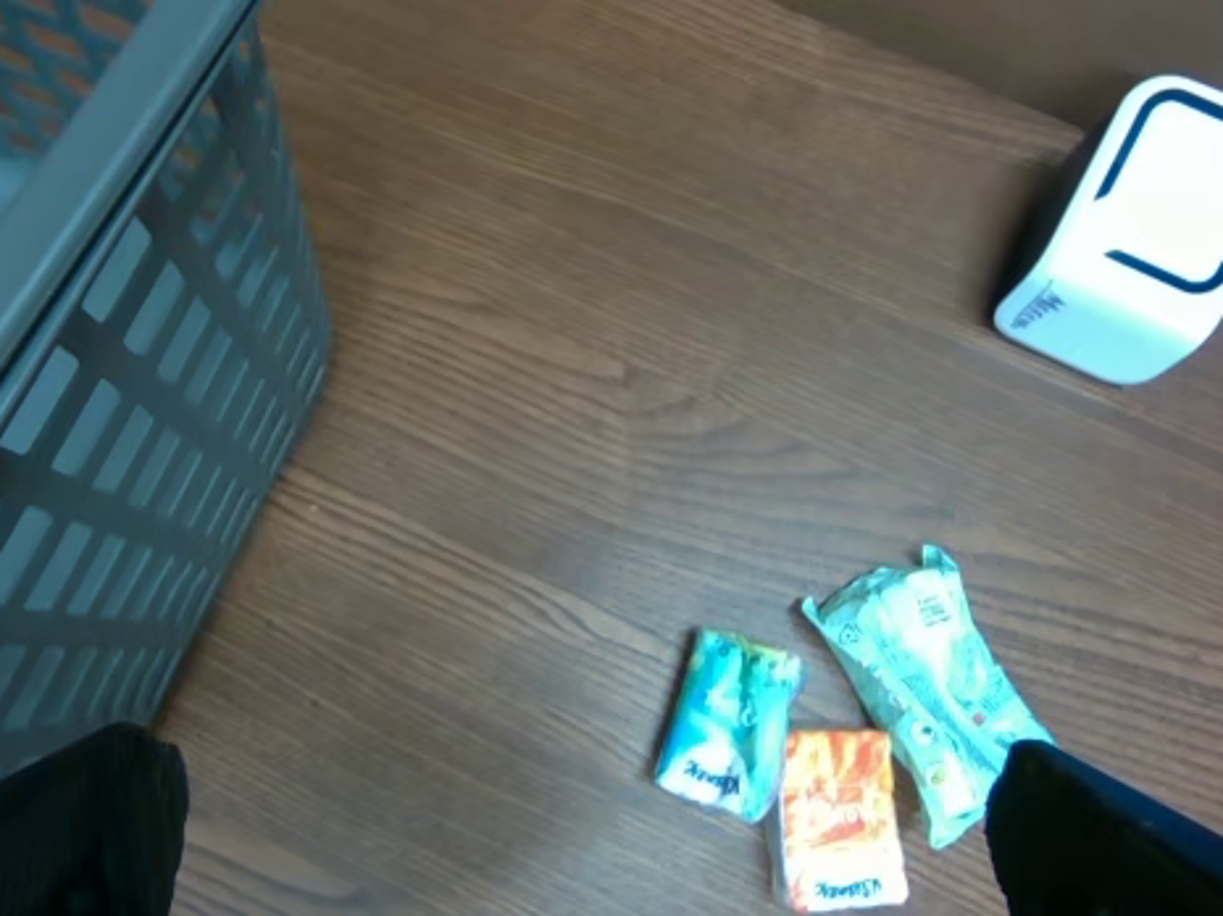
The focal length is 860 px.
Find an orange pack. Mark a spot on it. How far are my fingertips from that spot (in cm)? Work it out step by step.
Where the fingertips would meet: pixel (570, 779), depth ≈ 9.5 cm
Orange pack: pixel (842, 851), depth ≈ 37.4 cm
Ahead = object depth − fingertip depth = 37.4 − 9.5 = 27.9 cm
Right of the fingertips ≈ 11.7 cm
Down from the fingertips ≈ 13.1 cm
Straight-line distance = √(ahead² + right² + down²) = √(27.9² + 11.7² + 13.1²) = 33.0 cm
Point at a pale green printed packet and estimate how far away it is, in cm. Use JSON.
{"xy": [895, 622], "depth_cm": 40.5}
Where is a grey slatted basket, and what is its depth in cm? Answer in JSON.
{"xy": [35, 327], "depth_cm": 16.2}
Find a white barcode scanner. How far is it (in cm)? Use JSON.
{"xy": [1182, 180], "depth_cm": 40.8}
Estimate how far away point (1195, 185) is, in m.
0.407
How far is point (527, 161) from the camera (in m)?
0.481
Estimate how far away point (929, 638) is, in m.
0.405
